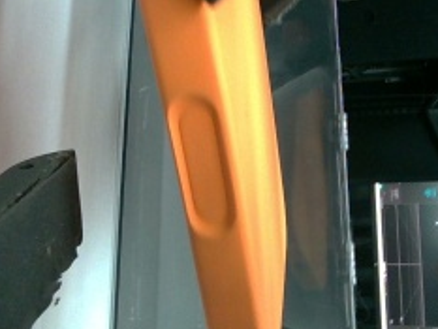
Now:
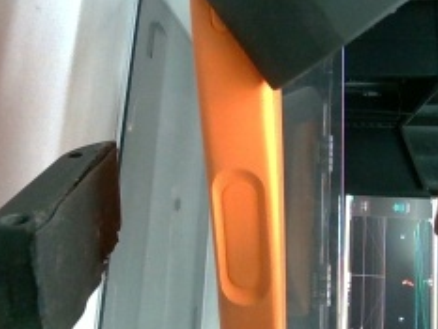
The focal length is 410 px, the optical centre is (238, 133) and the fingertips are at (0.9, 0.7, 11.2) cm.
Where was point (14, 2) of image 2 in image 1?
out of view
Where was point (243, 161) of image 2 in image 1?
[194, 85]
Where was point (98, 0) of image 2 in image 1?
out of view
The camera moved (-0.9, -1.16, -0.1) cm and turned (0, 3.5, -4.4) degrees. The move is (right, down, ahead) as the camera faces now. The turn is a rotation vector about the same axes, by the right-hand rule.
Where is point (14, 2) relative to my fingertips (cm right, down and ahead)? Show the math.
Match in image 1: out of view, so can't triangulate
Depth by eye ~ 12.1 cm
Right of the camera = (x - centre x) * depth / focal length = (14 - 238) * 12.1 / 410 = -6.6 cm
Down from the camera = (y - centre y) * depth / focal length = (2 - 133) * 12.1 / 410 = -3.9 cm
Offset = (right, down, depth) - fingertips = (-6.6, -3.9, 12.1) - (0.9, 0.7, 11.2) = (-7.5, -4.6, 0.9) cm
Between the fingers? no
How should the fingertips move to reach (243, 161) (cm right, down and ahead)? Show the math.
Match in image 1: (194, 85)
Lens distortion: small
Corrected for the turn = (194, 85) rotated by (0, -3.5, 4.4) degrees = (172, 80)
Disparity in y = 80 - 161 = -81 px
Pixels from centre = 80 - 133 = -53 px
Depth = (focal length * move down - pixels from centre * move ahead) / disparity = (410 * (-1.16) - (-53) * (-0.1)) / (-81) = (-475.6 - 5.3) / (-81) = -480.9 / (-81) = 5.9 cm
Right of the camera = (x - centre x) * depth / focal length = (243 - 238) * 5.9 / 410 = 0.1 cm
Down from the camera = (y - centre y) * depth / focal length = (161 - 133) * 5.9 / 410 = 0.4 cm
Offset = (right, down, depth) - fingertips = (0.1, 0.4, 5.9) - (0.9, 0.7, 11.2) = (-0.8, -0.3, -5.3) cm
Between the fingers? no
